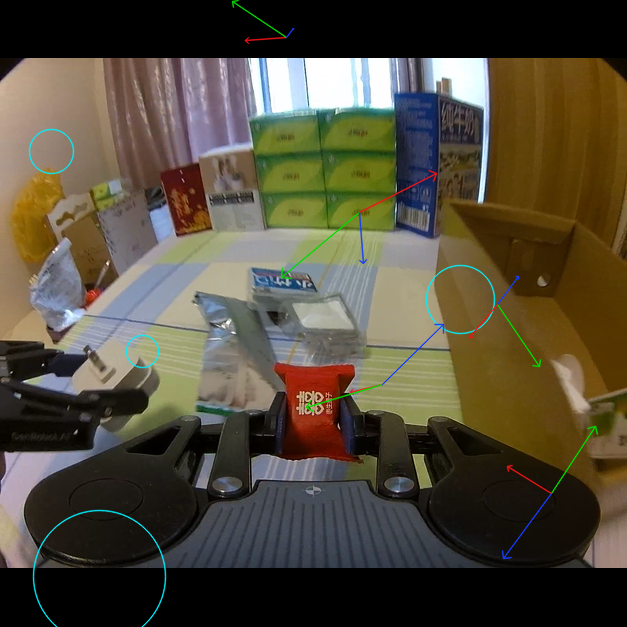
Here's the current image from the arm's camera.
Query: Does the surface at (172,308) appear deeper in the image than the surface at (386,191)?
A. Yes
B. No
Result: B
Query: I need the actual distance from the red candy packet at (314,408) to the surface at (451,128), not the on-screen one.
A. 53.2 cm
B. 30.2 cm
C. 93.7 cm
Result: A
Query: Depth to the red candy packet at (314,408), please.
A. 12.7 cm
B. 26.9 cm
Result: A
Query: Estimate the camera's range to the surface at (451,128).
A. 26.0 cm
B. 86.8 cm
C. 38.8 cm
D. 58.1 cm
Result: C
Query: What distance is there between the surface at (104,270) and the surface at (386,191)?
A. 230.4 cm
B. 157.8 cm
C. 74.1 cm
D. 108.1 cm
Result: D
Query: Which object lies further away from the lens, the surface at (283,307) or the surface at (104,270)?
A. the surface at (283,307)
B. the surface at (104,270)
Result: B
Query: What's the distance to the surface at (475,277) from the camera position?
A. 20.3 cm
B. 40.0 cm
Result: A
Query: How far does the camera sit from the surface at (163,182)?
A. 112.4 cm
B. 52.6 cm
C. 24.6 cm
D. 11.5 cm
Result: B
